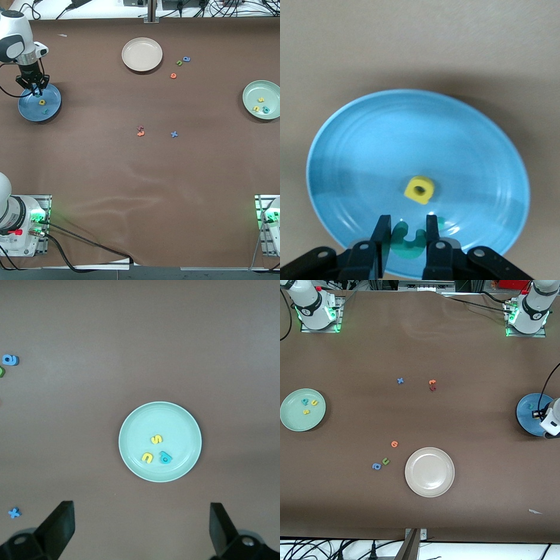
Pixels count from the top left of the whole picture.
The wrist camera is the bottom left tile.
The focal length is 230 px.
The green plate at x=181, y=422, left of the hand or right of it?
right
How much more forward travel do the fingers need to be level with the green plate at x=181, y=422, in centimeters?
approx. 39.9 centimeters
